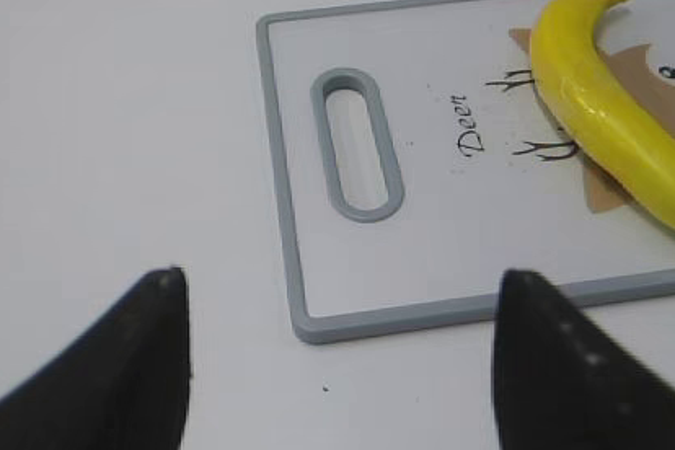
Operator: Where's the banana @ <623, 119> relative to the claw, left or right?
Robot: right
